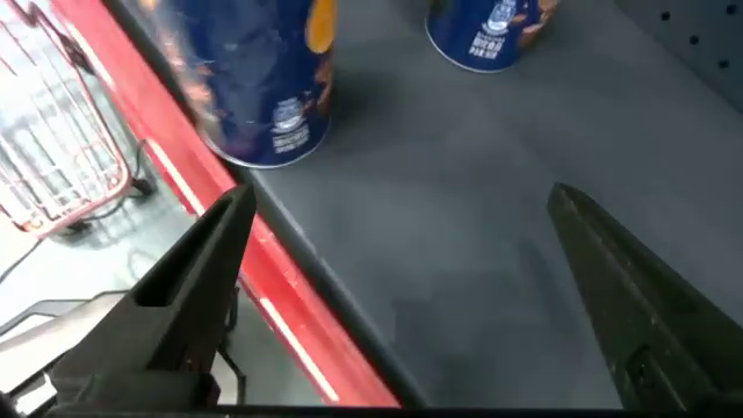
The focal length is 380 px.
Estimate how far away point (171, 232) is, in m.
1.075
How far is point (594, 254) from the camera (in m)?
0.095
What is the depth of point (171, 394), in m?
0.061
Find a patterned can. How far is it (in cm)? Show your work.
Position in the image: (481, 30)
Opposite edges: (430, 36), (534, 36)
Size in the image = 534 − 430 = 104 px
True size ≈ 5.9 cm
Depth = focal length × true size ÷ size in the image = 380 × 5.9 ÷ 104 = 21.6 cm
